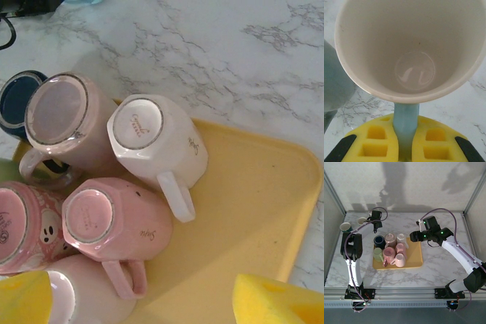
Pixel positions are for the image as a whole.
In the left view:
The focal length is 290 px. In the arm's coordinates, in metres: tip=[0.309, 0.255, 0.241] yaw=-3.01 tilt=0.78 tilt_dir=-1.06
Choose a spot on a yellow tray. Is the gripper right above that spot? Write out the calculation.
Yellow tray: at (271, 196)
Going straight down, the gripper lands at: (217, 268)
Gap right in the image ≈ 0.060 m
Gap up in the image ≈ 0.071 m
Image right, in the arm's axes = (cos(yaw), sin(yaw)) = (cos(-3.01), sin(-3.01)) = (-0.991, -0.131)
Image up, in the arm's axes = (-sin(yaw), cos(yaw)) = (0.131, -0.991)
Move = gap right × image right + gap up × image up = 0.060 × (-0.991, -0.131) + 0.071 × (0.131, -0.991) = (-0.050, -0.078) m
Target = tip + move = (0.309, 0.255) + (-0.050, -0.078) = (0.259, 0.177) m
Length of the move = √((-0.050)² + (-0.078)²) = 0.093 m
Lined up (within 0.02 m)? 0.093 ≥ 0.02, so no
